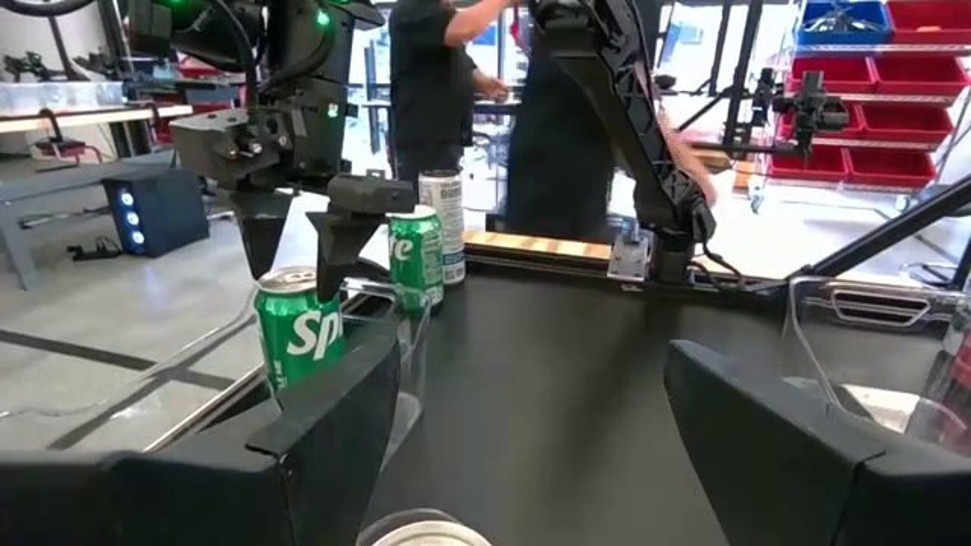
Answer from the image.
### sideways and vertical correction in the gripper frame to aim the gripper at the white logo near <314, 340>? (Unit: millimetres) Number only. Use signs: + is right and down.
-150, 124

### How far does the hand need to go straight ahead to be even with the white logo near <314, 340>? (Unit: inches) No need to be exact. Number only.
10

